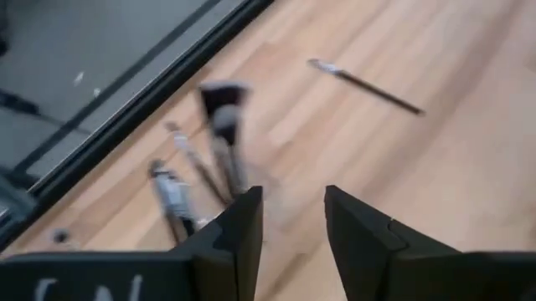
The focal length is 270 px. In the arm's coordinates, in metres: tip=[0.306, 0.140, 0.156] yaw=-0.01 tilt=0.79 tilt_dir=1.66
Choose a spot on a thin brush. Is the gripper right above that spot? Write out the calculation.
Thin brush: pixel (328, 68)
Going straight down, the gripper lands at: (300, 245)
Error right in the picture ≈ 0.045 m
Error up in the picture ≈ 0.202 m
Picture right, in the arm's axes = (cos(yaw), sin(yaw)) = (cos(-0.01), sin(-0.01)) = (1.000, -0.010)
Picture up, in the arm's axes = (-sin(yaw), cos(yaw)) = (0.010, 1.000)
Move = error right × picture right + error up × picture up = 0.045 × (1.000, -0.010) + 0.202 × (0.010, 1.000) = (0.047, 0.202) m
New position = tip + move = (0.306, 0.140) + (0.047, 0.202) = (0.353, 0.342) m
Length of the move = √(0.047² + 0.202²) = 0.207 m
Lined up (within 0.02 m)? 0.207 ≥ 0.02, so no
